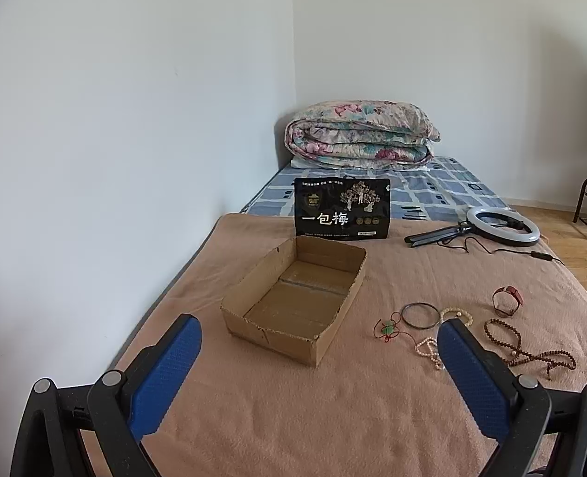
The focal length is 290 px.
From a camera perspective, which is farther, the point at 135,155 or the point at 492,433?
the point at 135,155

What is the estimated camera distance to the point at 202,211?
28.42 inches

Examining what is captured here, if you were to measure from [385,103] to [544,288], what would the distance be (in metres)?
1.097

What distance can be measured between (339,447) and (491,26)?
2166 millimetres

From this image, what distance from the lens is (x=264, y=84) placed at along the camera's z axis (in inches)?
42.97

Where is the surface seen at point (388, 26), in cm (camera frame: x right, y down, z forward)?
(54.1, -128.0, 131.2)

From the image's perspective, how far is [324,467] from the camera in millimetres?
250

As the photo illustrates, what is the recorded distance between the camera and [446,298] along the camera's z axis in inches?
18.90

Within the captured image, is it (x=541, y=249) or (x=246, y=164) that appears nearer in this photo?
(x=541, y=249)

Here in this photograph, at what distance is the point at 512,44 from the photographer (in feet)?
3.671

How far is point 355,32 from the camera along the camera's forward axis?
1378 mm

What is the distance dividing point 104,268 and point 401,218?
2.432ft

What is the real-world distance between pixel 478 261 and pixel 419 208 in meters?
0.342

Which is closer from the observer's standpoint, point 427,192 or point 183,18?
point 183,18

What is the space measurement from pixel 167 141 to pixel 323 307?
0.462 metres

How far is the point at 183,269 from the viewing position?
63.6cm

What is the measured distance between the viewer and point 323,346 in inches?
15.05

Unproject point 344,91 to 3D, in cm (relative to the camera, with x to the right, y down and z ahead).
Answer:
(29.5, -89.7, 157.3)

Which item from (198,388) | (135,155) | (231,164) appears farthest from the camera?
(231,164)

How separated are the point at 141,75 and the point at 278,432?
24.46 inches

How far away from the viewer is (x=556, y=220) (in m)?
1.391

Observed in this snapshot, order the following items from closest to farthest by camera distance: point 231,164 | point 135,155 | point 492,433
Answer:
point 492,433
point 135,155
point 231,164

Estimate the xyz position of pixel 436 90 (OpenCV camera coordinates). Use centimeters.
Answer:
(86.3, -91.5, 143.7)
